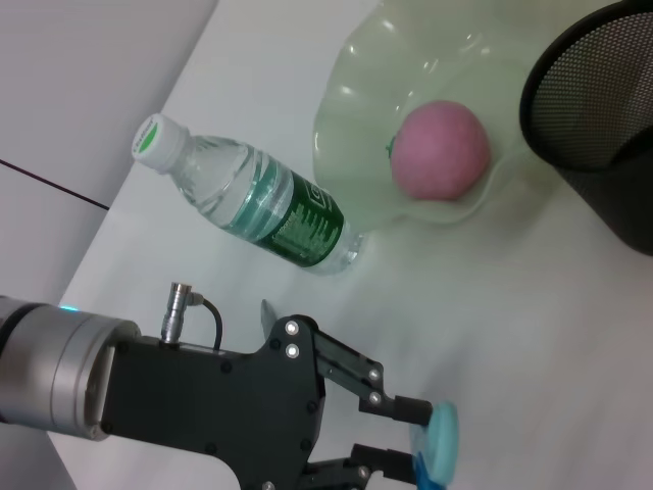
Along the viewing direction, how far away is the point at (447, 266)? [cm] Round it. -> about 41 centimetres
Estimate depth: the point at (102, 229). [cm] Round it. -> about 79 centimetres
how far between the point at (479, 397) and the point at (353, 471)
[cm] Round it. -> about 12 centimetres
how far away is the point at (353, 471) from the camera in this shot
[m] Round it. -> about 0.27 metres
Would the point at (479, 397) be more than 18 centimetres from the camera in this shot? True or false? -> true
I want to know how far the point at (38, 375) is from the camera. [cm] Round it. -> about 27 centimetres
